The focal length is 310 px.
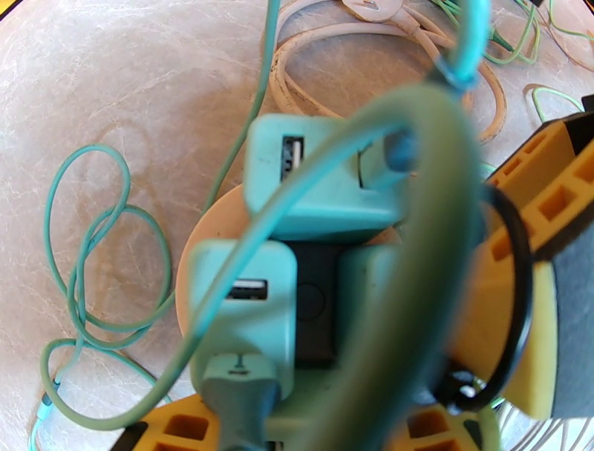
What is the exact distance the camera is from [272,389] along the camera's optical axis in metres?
0.062

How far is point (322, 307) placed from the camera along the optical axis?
0.344 ft

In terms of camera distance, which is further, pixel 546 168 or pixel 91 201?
pixel 91 201

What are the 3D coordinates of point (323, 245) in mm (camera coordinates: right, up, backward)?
(7, -3, -103)

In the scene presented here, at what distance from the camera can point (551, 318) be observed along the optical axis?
34mm

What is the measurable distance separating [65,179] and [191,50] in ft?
0.336

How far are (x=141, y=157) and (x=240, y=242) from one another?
0.107 m

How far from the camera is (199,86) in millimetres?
143

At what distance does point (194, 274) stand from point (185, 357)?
0.020 meters

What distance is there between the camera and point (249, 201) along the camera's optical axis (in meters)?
0.068

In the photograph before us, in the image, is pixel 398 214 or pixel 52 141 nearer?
pixel 398 214

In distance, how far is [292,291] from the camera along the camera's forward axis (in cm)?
7.0

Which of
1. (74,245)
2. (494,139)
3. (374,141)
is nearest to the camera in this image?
(374,141)

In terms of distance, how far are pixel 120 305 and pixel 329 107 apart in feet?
0.477

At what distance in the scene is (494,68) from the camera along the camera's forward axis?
16.0 centimetres

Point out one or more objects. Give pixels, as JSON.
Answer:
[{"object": "socket", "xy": [195, 239]}]

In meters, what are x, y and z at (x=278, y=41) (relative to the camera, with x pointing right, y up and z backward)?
(-0.012, 0.109, -0.147)

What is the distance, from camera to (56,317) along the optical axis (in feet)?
0.430
